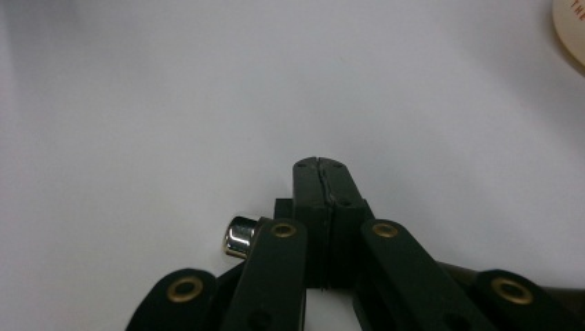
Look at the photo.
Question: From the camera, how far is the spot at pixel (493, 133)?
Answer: It's roughly 138 mm from the lens.

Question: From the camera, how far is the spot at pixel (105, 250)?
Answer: It's roughly 119 mm from the lens.

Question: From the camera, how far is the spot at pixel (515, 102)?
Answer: It's roughly 145 mm from the lens.

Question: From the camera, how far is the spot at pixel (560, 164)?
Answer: It's roughly 130 mm from the lens.

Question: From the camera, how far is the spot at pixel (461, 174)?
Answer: It's roughly 130 mm from the lens.

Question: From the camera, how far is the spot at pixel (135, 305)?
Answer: It's roughly 110 mm from the lens.

